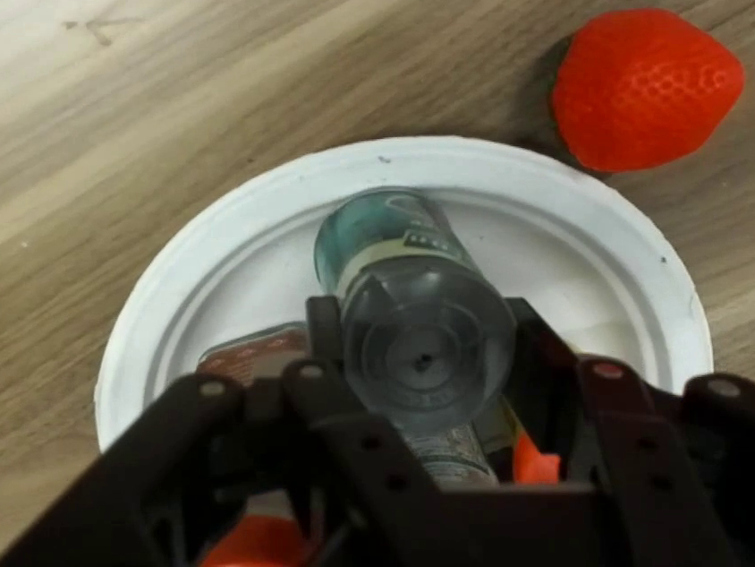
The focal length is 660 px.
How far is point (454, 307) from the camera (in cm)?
14.9
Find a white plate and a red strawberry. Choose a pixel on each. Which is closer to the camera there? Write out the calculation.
White plate: at (565, 245), depth ≈ 21.7 cm
Red strawberry: at (648, 80), depth ≈ 16.9 cm
Compare the depths: 16.9 < 21.7
Closer to the camera: red strawberry
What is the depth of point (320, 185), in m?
0.20
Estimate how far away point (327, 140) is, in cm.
21.7
